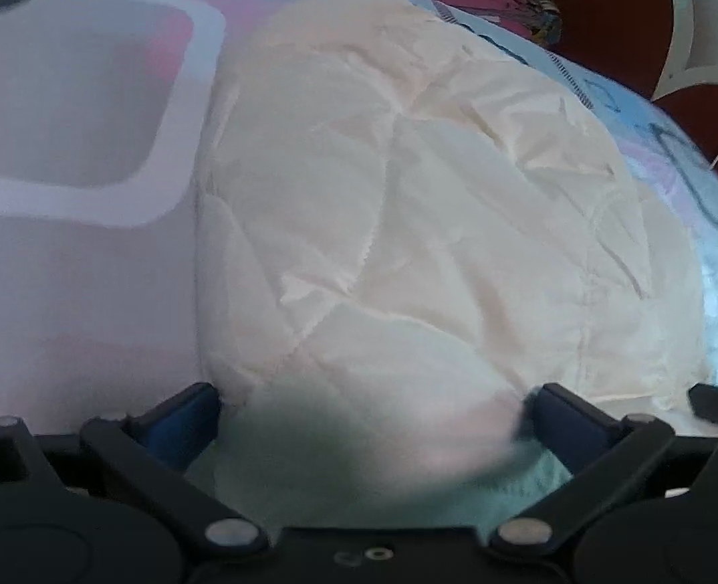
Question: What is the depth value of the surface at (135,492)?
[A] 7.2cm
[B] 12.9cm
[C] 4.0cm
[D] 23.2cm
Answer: A

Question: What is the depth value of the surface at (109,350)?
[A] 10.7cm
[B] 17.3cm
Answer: B

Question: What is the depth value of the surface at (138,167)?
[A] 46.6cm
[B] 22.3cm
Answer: B

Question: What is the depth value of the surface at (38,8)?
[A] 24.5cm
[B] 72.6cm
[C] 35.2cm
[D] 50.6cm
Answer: A

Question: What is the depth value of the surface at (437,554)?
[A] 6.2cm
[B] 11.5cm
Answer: A

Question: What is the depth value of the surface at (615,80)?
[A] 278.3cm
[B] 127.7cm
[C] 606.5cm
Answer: B

